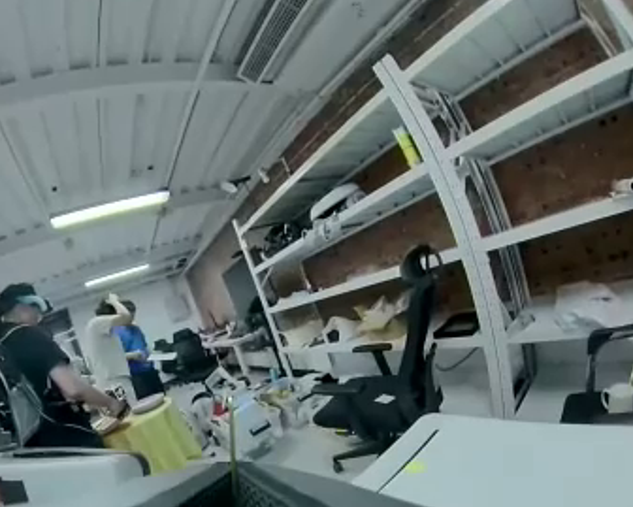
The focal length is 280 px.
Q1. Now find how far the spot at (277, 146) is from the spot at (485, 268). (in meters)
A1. 2.47

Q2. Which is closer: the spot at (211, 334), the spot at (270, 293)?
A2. spot at (270, 293)

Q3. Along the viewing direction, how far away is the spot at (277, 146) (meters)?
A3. 3.12

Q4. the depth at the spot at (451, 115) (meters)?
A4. 1.81

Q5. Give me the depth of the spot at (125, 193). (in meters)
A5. 2.95

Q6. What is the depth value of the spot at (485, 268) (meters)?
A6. 1.30

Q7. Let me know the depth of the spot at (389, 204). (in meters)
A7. 2.16

